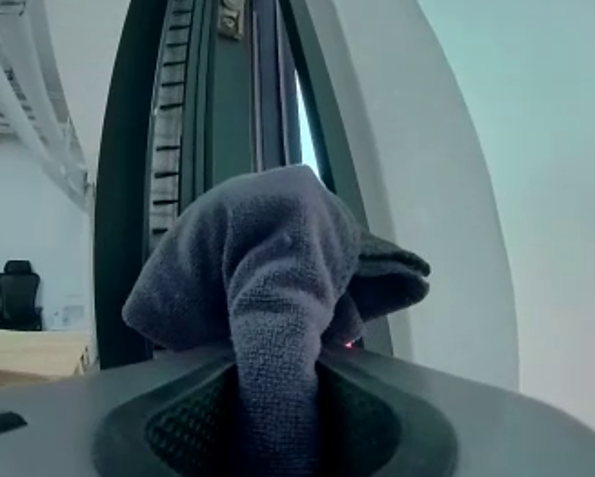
The distance from the camera to the cloth near (253, 272) is 9.5 centimeters.
Pixel (242, 90) has a depth from the camera of 18.1 centimeters.
In the real scene, pixel (242, 90) and the cloth near (253, 272) are separated by 15.0 centimeters, point to point.
As the crow flies, pixel (392, 195) to pixel (428, 11) is 13.8 centimeters.
From the viewpoint of this photo, pixel (392, 195) is 20.0 centimeters away.
The range from the camera to pixel (282, 406) is 8.3 centimeters.
